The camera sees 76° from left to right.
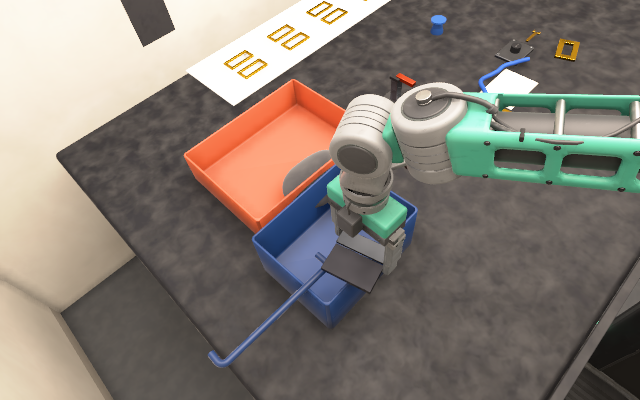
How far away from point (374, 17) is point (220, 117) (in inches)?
25.31

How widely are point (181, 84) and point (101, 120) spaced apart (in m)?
0.309

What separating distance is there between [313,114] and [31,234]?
3.436 feet

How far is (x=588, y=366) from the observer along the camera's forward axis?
1163 millimetres

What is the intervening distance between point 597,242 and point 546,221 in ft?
0.334

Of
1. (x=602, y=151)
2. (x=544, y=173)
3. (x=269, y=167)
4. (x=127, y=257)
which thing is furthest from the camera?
(x=127, y=257)

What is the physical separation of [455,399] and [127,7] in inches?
51.24

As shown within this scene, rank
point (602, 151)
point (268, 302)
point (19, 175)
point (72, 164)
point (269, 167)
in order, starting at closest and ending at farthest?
point (602, 151), point (268, 302), point (269, 167), point (72, 164), point (19, 175)

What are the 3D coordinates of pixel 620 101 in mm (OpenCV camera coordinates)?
(262, -86, 357)

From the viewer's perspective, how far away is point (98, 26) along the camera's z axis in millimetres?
1170

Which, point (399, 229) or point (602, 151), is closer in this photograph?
point (602, 151)

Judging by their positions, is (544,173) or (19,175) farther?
(19,175)

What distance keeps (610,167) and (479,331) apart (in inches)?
19.55

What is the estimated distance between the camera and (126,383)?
149.0 centimetres

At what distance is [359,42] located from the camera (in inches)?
51.62

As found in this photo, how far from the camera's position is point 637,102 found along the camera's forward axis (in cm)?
35.1

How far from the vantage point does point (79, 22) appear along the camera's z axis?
1130mm

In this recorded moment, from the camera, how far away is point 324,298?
82.4 cm

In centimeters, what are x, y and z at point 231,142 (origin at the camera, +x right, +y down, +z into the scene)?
(-22.8, -14.8, 105.6)

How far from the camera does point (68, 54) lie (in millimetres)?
1155

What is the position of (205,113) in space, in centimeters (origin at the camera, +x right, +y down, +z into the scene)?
(-32.8, -24.8, 117.6)

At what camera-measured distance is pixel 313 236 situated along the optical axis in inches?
35.76
